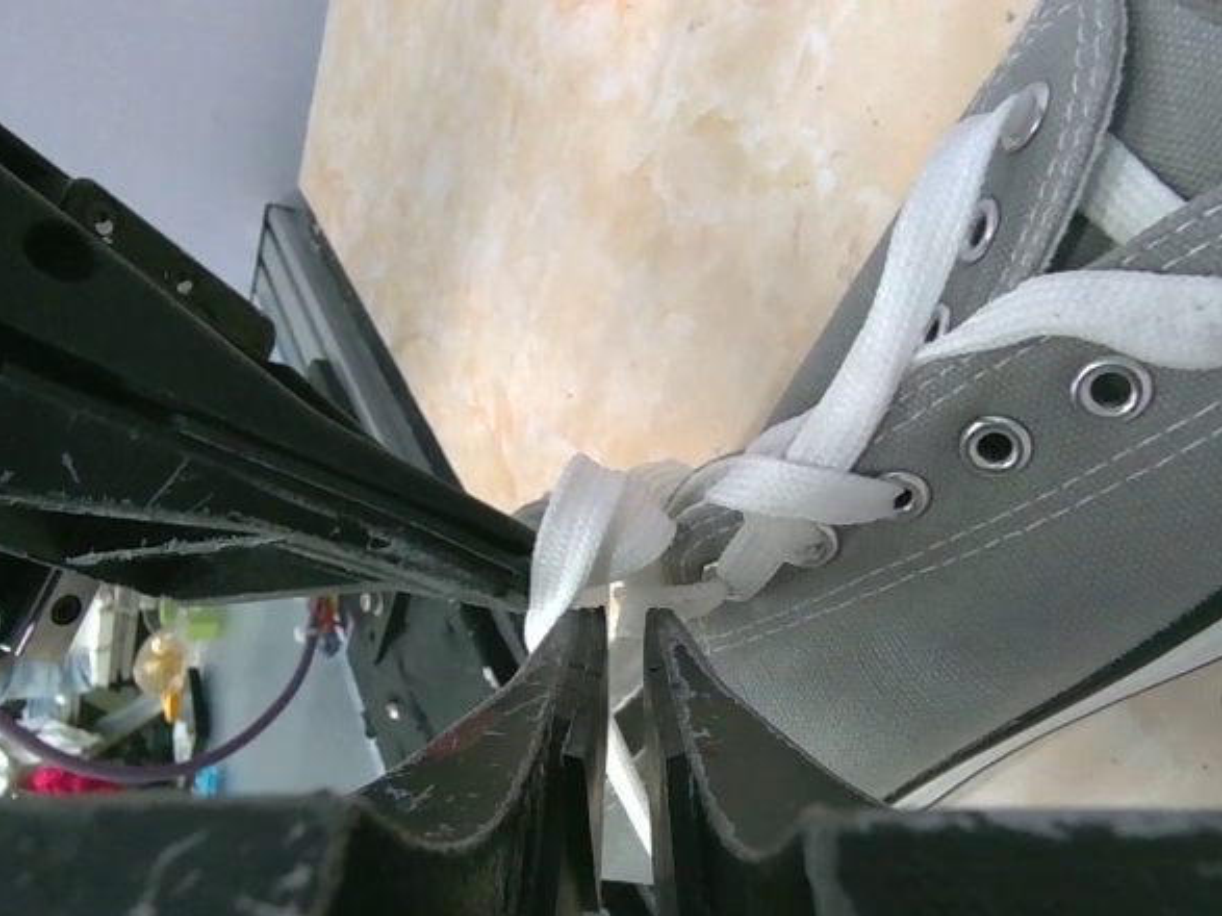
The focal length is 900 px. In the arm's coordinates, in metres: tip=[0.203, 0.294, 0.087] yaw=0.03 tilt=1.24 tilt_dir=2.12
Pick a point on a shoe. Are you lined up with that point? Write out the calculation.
Shoe: at (1148, 415)
Spot straight below the gripper: (915, 622)
Error right in the image ≈ 0.071 m
Error up in the image ≈ 0.029 m
Image right, in the arm's axes = (cos(yaw), sin(yaw)) = (cos(0.03), sin(0.03)) = (1.000, 0.030)
Image up, in the arm's axes = (-sin(yaw), cos(yaw)) = (-0.030, 1.000)
Move = error right × image right + error up × image up = 0.071 × (1.000, 0.030) + 0.029 × (-0.030, 1.000) = (0.070, 0.031) m
Target = tip + move = (0.203, 0.294) + (0.070, 0.031) = (0.273, 0.325) m
Distance to move = √(0.070² + 0.031²) = 0.077 m
Lined up (within 0.02 m)? 0.077 ≥ 0.02, so no
